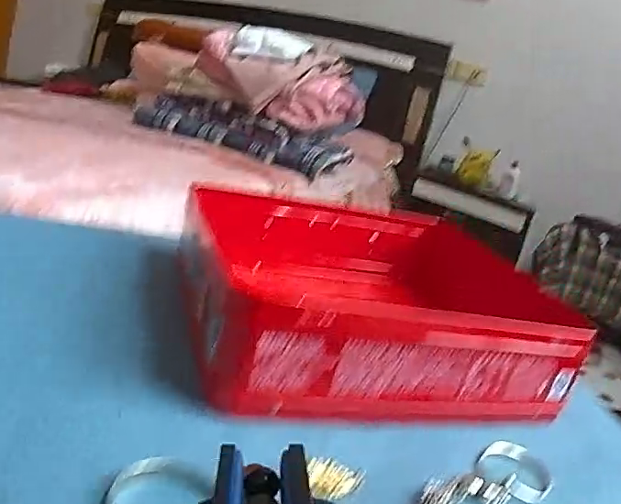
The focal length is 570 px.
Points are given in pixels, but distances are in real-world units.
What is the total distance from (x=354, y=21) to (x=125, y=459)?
264.1 cm

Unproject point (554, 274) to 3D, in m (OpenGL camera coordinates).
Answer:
(0.992, -0.067, -2.144)

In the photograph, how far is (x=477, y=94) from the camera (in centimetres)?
242.5

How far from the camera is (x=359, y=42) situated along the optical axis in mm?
2527

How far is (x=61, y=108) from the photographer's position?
5.818ft

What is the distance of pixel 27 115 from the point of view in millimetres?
1461

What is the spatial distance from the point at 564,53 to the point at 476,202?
34.70 inches

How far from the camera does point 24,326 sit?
0.997 feet

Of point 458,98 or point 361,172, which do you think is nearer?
point 361,172

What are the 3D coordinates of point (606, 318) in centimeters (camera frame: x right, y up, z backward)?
(123.3, -23.6, -210.1)

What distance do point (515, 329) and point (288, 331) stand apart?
0.441ft

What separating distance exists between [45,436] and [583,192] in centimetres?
253.0

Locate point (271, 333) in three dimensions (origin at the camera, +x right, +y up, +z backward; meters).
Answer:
(-0.018, -0.038, -0.261)

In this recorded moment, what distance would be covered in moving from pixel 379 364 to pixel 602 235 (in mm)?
2147

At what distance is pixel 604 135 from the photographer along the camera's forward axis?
88.57 inches

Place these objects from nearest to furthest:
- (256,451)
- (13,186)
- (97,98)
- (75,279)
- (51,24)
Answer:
1. (256,451)
2. (75,279)
3. (13,186)
4. (97,98)
5. (51,24)

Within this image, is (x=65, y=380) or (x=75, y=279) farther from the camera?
(x=75, y=279)

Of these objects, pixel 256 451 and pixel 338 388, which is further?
pixel 338 388

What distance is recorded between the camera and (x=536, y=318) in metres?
0.394

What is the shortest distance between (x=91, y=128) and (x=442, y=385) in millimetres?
1369

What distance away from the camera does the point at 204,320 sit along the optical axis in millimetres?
301

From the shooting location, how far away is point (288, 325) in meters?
0.262

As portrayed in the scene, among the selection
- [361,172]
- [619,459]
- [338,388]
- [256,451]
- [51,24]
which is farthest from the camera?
[51,24]
